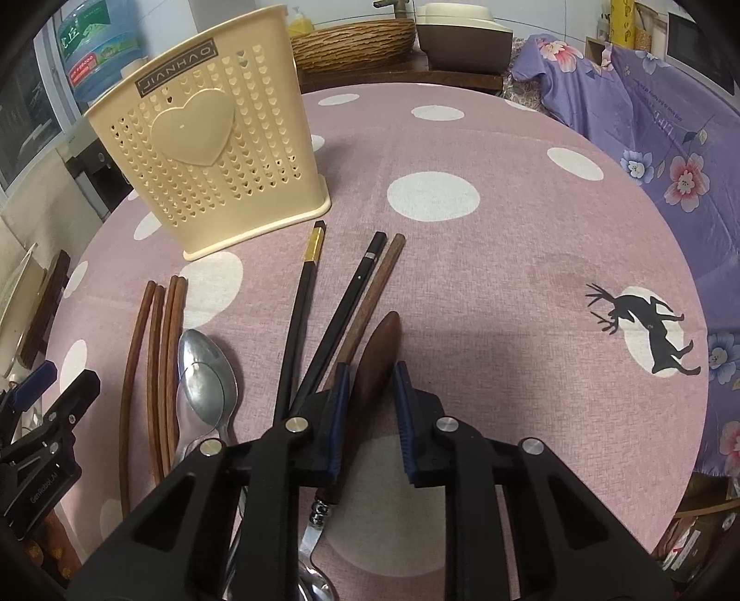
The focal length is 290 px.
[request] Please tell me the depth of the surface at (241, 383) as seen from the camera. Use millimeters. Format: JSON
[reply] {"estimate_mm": 136}
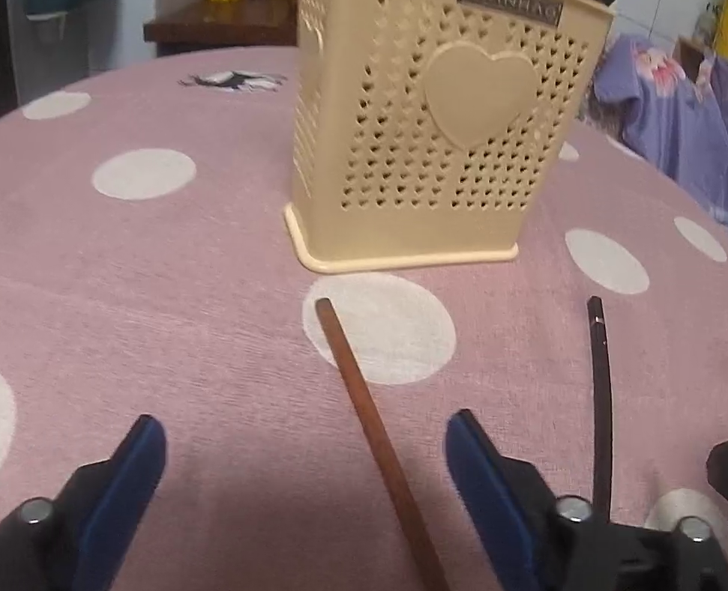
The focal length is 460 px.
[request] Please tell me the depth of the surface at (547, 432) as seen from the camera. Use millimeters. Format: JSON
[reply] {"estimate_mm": 178}
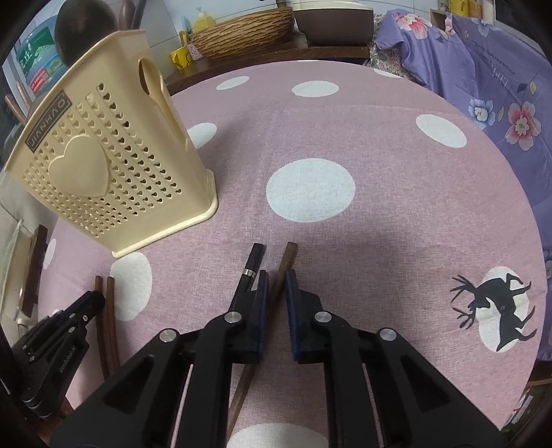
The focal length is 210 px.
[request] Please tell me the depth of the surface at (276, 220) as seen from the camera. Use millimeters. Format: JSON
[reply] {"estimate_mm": 156}
